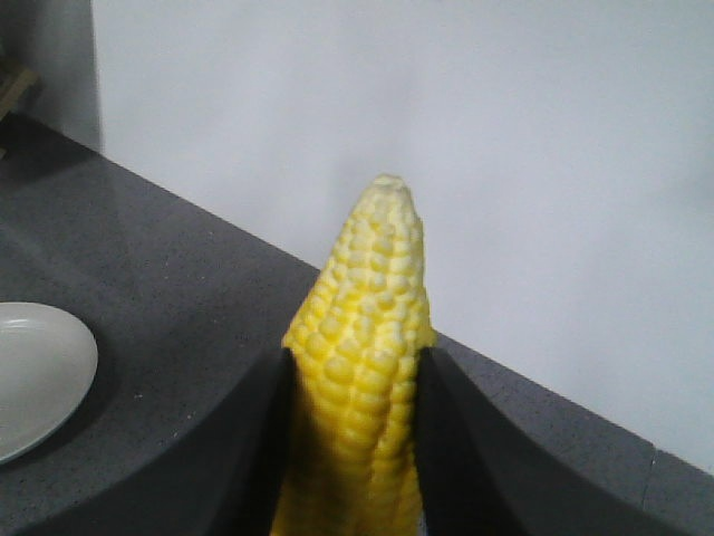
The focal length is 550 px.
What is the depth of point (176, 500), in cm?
6.4
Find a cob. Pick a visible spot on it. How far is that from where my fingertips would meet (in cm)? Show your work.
Where the fingertips would meet: at (357, 389), depth ≈ 12.0 cm
Cob: at (358, 332), depth ≈ 10.3 cm
Forward = object depth − fingertip depth = 10.3 − 12.0 = -1.7 cm
Right of the fingertips ≈ 0.0 cm
Down from the fingertips ≈ -1.5 cm
Straight-line distance = √(forward² + right² + down²) = √((-1.7)² + 0.0² + (-1.5)²) = 2.3 cm
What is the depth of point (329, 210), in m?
0.660
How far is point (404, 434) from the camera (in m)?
0.083
